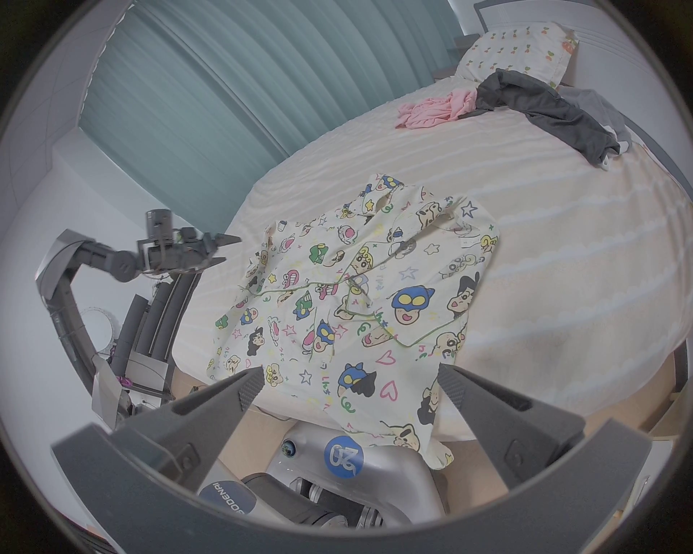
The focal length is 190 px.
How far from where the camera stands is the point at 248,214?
0.943 m

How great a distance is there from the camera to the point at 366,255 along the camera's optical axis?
0.311 meters

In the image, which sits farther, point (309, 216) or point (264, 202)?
point (264, 202)

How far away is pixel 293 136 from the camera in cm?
128.0

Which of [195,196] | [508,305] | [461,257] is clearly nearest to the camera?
[508,305]

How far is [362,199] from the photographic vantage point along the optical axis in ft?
1.212

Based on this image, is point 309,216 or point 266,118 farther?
point 266,118

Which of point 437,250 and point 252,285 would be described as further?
point 252,285

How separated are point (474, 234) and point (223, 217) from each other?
246.8 cm

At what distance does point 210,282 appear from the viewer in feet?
2.446

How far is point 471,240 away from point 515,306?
0.110 meters

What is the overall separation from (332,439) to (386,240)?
43.9 cm

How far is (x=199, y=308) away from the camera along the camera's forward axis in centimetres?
67.7

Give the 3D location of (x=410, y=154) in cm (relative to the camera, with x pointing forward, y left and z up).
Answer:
(42.2, -16.9, 32.3)

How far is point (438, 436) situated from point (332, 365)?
0.160 metres

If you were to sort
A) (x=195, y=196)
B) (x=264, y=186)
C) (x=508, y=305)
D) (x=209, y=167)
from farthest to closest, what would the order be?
(x=195, y=196) → (x=209, y=167) → (x=264, y=186) → (x=508, y=305)

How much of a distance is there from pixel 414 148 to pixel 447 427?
58.4 centimetres

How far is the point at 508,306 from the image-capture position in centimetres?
17.0

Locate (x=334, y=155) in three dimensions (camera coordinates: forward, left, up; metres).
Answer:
(0.698, 0.050, 0.507)

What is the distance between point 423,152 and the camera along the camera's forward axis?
401 mm

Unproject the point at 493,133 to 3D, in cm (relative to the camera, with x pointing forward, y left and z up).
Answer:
(30.6, -35.8, 34.9)

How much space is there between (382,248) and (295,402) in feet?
0.947

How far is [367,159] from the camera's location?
52.6cm
